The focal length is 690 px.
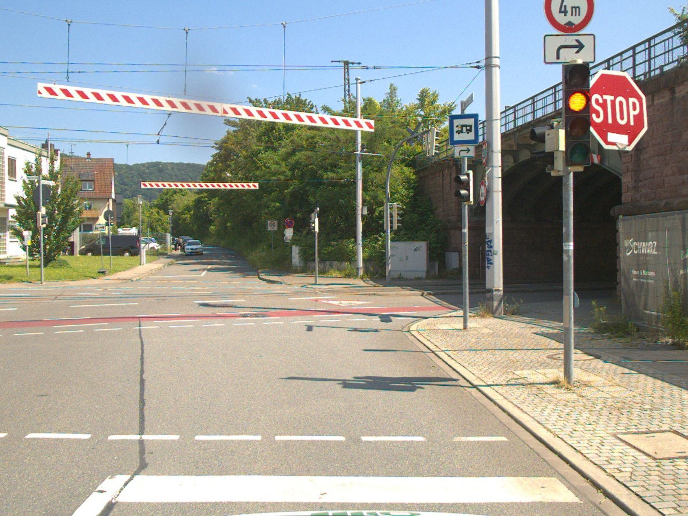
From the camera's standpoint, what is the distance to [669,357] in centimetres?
964

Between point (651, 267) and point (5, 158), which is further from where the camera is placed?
point (5, 158)

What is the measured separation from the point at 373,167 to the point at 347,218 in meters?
4.22

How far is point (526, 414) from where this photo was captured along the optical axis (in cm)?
672

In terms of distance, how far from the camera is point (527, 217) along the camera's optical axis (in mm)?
35744

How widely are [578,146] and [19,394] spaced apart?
6.59 metres

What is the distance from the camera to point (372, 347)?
1165cm

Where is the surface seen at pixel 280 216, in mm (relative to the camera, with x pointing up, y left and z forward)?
(2404, 3897, 42291)

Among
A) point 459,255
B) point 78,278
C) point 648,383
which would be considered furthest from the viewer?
point 459,255

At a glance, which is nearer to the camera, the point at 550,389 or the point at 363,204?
the point at 550,389

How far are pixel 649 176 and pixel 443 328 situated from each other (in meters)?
8.20

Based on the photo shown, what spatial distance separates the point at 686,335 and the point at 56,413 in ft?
28.5

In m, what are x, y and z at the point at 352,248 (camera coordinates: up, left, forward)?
(0.49, -0.43, 36.10)

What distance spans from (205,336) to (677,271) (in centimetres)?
790

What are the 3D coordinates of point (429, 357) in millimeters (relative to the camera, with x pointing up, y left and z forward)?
(-1438, -1297, 10615)

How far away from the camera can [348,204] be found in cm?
3599

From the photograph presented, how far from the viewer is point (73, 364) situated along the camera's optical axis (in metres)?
9.36

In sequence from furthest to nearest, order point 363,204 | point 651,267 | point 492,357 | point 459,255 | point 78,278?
point 363,204 > point 459,255 > point 78,278 > point 651,267 > point 492,357

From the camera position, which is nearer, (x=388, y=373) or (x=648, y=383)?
(x=648, y=383)

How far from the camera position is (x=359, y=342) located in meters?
12.3

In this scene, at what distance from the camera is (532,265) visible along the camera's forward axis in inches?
1407

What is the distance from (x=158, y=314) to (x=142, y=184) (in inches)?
656

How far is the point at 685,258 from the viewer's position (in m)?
10.6
